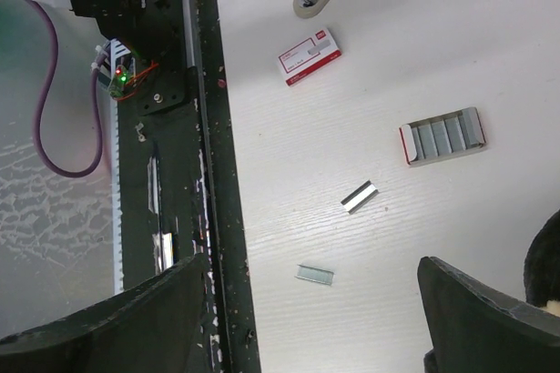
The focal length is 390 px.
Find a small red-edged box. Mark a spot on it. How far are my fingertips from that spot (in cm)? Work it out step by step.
Where the fingertips would meet: at (309, 264), depth: about 15.0 cm
Small red-edged box: at (314, 52), depth: about 43.1 cm
Forward = object depth - fingertip depth = 43.1 - 15.0 = 28.1 cm
Right of the fingertips: about 0.2 cm
Down from the fingertips: about -20.1 cm
Total distance = sqrt(forward^2 + right^2 + down^2) = sqrt(28.1^2 + 0.2^2 + (-20.1)^2) = 34.5 cm
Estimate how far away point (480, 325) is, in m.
0.095
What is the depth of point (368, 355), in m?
0.357
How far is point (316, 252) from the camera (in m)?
0.393
